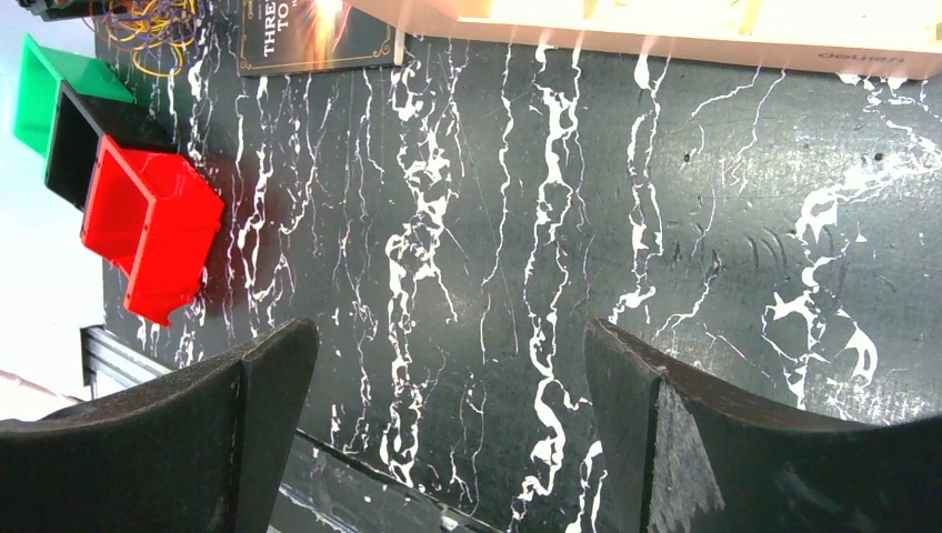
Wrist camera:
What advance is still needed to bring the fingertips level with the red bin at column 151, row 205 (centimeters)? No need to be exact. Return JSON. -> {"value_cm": 26}
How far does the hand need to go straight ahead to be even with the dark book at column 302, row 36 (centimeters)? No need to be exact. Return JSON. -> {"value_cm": 36}
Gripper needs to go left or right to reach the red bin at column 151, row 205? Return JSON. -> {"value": "left"}
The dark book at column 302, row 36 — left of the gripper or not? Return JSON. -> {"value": true}
